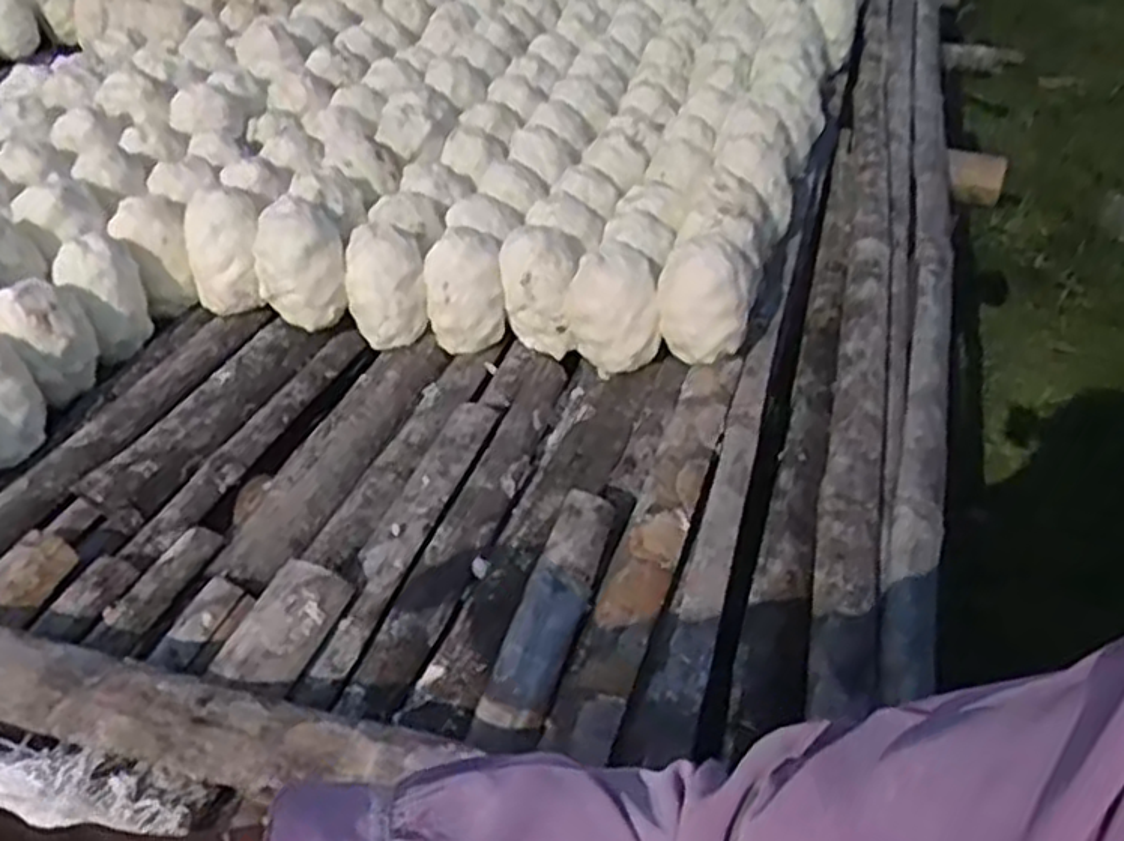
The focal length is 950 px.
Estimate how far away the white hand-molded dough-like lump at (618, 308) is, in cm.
87.3
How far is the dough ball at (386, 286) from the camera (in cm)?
89.8
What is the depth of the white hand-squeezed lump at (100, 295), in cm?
87.0
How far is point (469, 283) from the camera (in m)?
0.867
